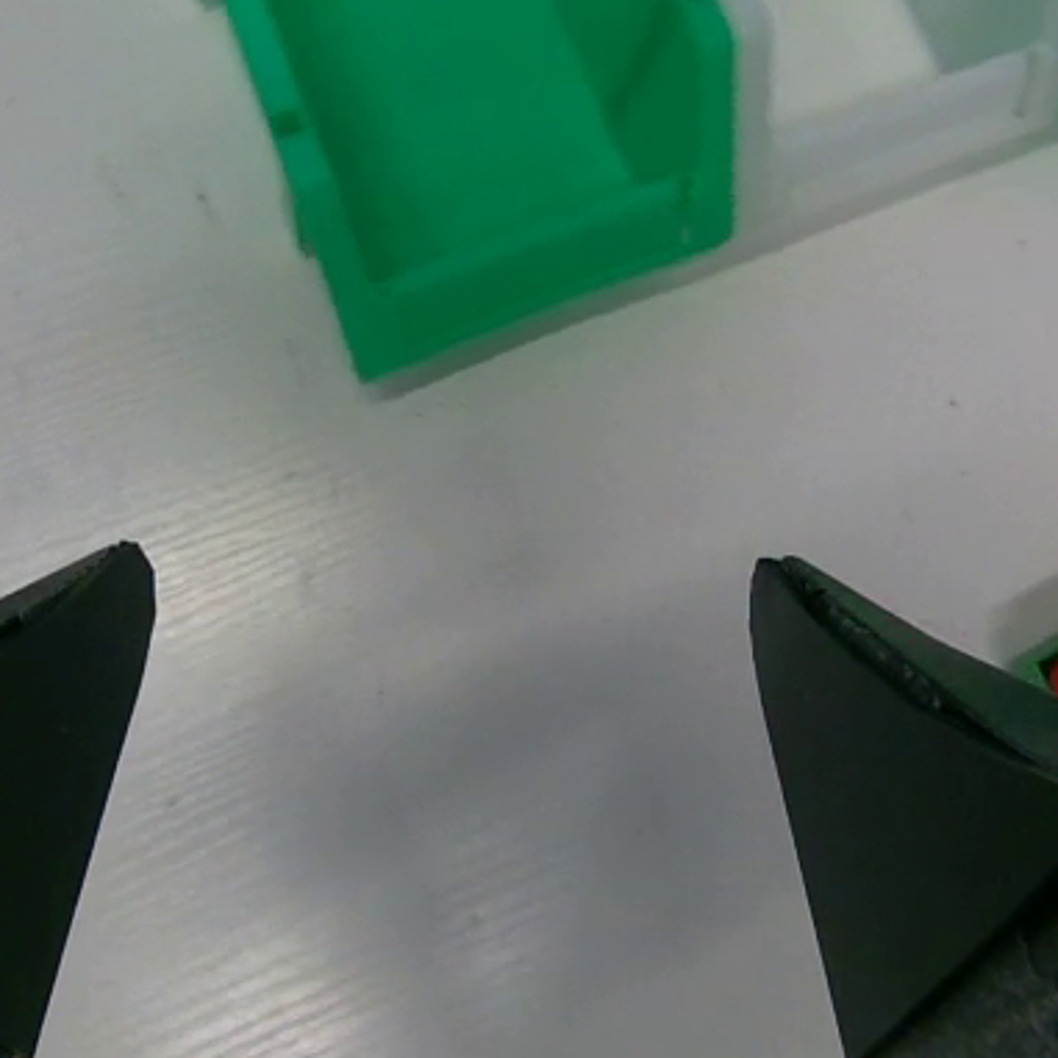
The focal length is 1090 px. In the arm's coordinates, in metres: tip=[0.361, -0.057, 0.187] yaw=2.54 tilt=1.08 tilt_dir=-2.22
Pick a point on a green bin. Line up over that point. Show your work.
Green bin: at (520, 287)
Going straight down, the gripper lands at: (413, 620)
Offset right in the picture ≈ 0.027 m
Offset up in the picture ≈ 0.091 m
Picture right, in the arm's axes = (cos(yaw), sin(yaw)) = (cos(2.54), sin(2.54)) = (-0.824, 0.566)
Picture up, in the arm's axes = (-sin(yaw), cos(yaw)) = (-0.566, -0.824)
Move = offset right · picture right + offset up · picture up = 0.027 · (-0.824, 0.566) + 0.091 · (-0.566, -0.824) = (-0.074, -0.060) m
New position = tip + move = (0.361, -0.057) + (-0.074, -0.060) = (0.287, -0.117) m
Distance to move = √((-0.074)² + (-0.060)²) = 0.095 m
Already lined up (within 0.02 m)? 0.095 ≥ 0.02, so no
